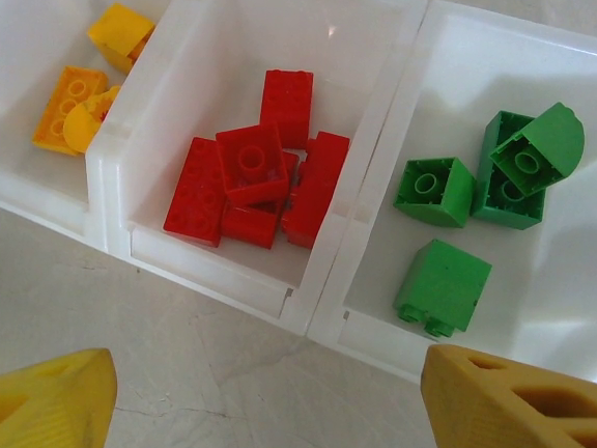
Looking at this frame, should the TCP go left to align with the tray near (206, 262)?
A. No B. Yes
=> B.
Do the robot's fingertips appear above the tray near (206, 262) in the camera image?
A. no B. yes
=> A.
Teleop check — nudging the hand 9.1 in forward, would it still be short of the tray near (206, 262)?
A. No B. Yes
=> A.
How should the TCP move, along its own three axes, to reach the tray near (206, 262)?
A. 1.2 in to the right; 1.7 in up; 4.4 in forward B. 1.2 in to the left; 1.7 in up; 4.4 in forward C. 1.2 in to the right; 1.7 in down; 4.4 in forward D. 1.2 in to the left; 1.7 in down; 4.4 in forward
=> D.
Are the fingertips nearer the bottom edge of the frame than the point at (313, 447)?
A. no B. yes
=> A.
